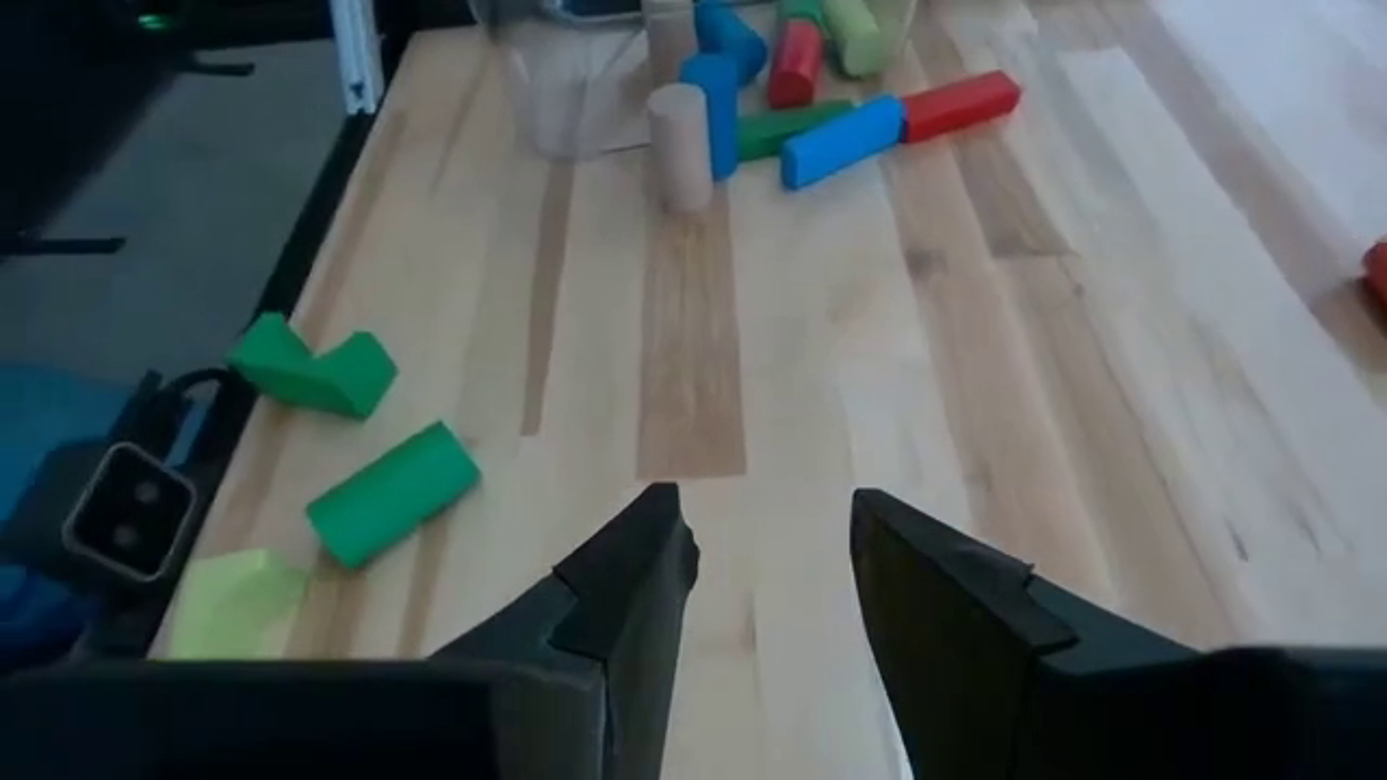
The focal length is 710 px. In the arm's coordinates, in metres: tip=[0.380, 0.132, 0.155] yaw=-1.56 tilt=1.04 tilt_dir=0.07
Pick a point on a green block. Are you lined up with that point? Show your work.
Green block: pixel (369, 512)
Going straight down, the gripper lands at: (784, 750)
Gap right in the image ≈ -0.151 m
Gap up in the image ≈ 0.079 m
Image right, in the arm's axes = (cos(yaw), sin(yaw)) = (cos(-1.56), sin(-1.56)) = (0.011, -1.000)
Image up, in the arm's axes = (-sin(yaw), cos(yaw)) = (1.000, 0.011)
Move = gap right × image right + gap up × image up = -0.151 × (0.011, -1.000) + 0.079 × (1.000, 0.011) = (0.077, 0.152) m
Target = tip + move = (0.380, 0.132) + (0.077, 0.152) = (0.457, 0.284) m
Length of the move = √(0.077² + 0.152²) = 0.170 m
Lined up (within 0.02 m)? 0.170 ≥ 0.02, so no
